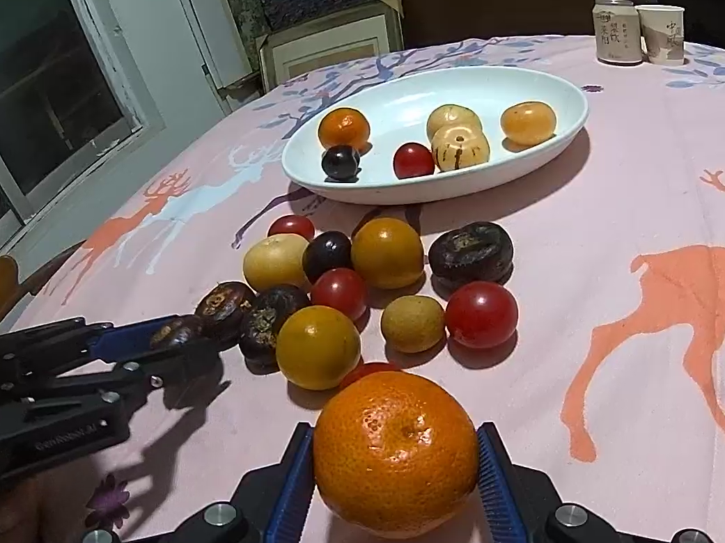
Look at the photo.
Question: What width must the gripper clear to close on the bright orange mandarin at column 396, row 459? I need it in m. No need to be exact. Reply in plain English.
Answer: Looks like 0.04 m.

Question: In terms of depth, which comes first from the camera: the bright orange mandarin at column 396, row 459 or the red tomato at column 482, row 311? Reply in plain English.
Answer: the bright orange mandarin

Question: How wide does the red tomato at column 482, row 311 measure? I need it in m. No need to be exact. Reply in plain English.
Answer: About 0.03 m, judging by the image.

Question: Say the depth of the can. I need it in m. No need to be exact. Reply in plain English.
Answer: The camera is 0.39 m from the can.

